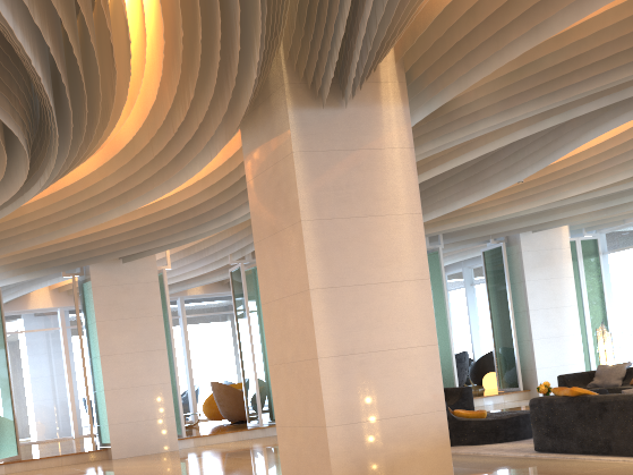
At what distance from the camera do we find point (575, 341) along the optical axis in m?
21.9

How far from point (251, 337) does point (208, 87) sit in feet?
34.6

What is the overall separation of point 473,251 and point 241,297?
7783mm

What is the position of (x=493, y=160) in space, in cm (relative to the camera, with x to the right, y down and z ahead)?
(249, -106, 1466)

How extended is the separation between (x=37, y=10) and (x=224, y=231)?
465 inches

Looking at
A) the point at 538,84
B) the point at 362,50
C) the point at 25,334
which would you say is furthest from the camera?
the point at 25,334

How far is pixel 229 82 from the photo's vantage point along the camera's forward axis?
8.92 metres

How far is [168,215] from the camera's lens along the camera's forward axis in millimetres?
15447

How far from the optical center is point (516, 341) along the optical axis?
21.6 meters

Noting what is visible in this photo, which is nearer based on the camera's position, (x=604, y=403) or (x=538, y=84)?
(x=604, y=403)

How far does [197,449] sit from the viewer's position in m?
17.6

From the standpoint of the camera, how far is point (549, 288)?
2182cm

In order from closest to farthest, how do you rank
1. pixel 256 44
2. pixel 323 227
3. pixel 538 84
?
pixel 256 44
pixel 323 227
pixel 538 84

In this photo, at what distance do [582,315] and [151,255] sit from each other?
998 centimetres

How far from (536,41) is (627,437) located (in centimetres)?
361

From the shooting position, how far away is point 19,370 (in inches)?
964

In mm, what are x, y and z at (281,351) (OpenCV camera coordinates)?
(-343, 1118, 9789)

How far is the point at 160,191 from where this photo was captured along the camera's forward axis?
1250 centimetres

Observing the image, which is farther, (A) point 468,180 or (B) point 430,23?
(A) point 468,180

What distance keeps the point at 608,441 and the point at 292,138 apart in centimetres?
406

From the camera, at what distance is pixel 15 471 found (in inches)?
672

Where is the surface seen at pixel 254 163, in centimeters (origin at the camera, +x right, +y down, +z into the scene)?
(-62, -72, 1014)

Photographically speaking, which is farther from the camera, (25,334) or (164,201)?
(25,334)
